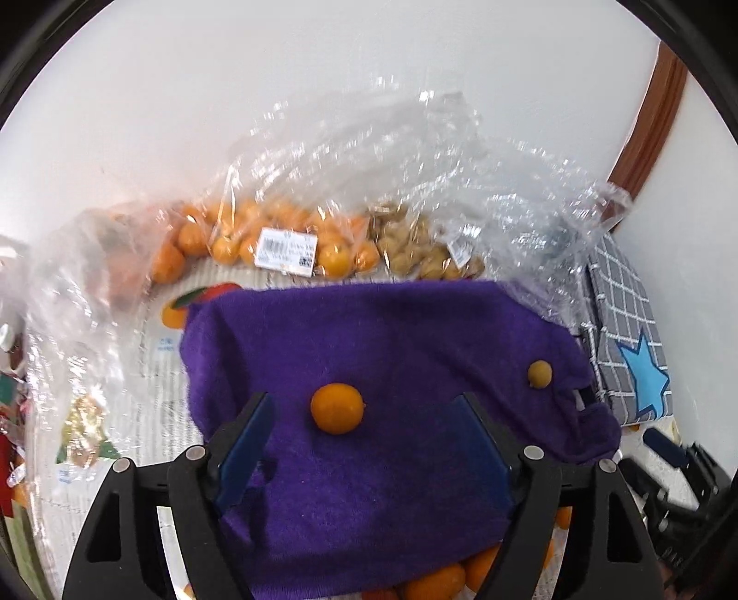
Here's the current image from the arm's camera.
The spot at [450, 314] sits 25.4 cm from the camera.
The spot at [358, 291] lies at roughly 22.2 cm from the camera.
Measured from the camera, the spot at [464, 91] sits behind the spot at [387, 396] by 3.9 cm.
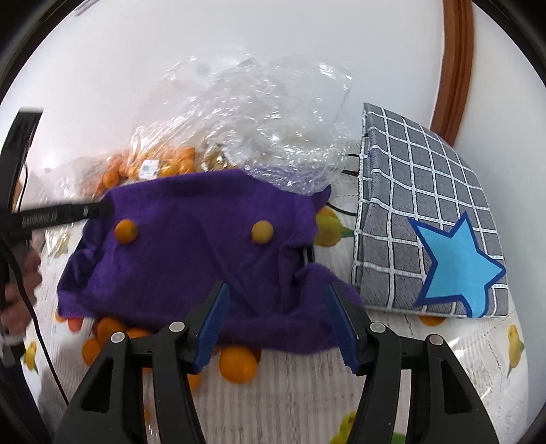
The spot at [322, 131] sits 24.3 cm from the camera.
The spot at [421, 210] lies at roughly 22.5 cm from the camera.
Measured from the camera, the spot at [239, 119] sits behind the spot at [332, 312] by 18.9 cm.
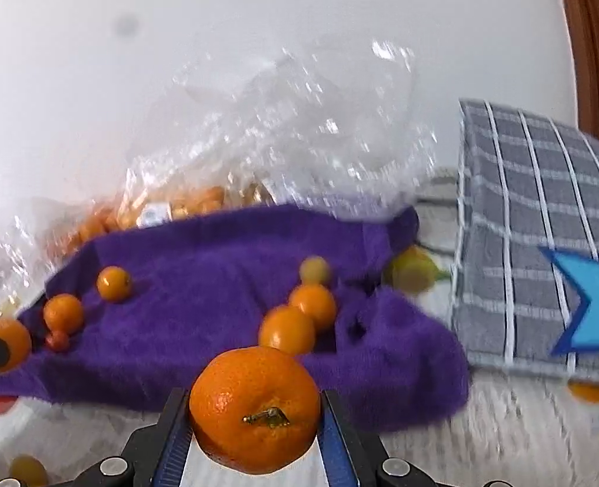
The spot at [139, 408] sits 19.7 cm from the camera.
The spot at [342, 75] lies at roughly 30.5 cm from the camera.
Measured from the camera, the spot at [488, 195] sits behind the spot at [126, 390] by 7.5 cm.
